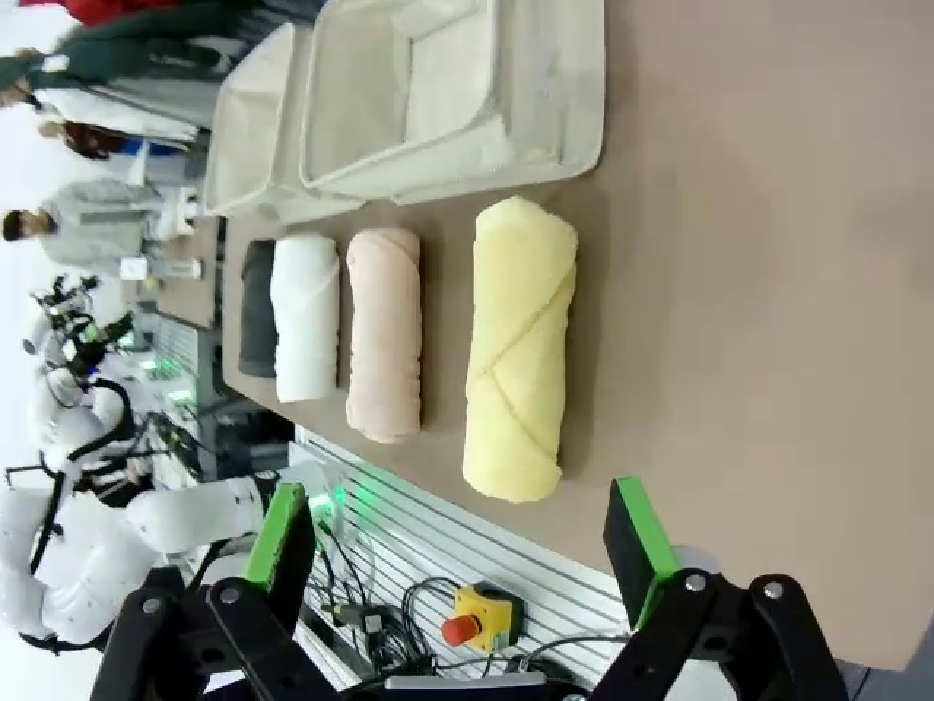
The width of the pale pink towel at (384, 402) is 7 cm.
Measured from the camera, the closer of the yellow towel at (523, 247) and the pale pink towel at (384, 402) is the yellow towel.
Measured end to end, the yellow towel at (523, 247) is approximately 22 cm.
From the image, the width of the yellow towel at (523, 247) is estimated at 7 cm.
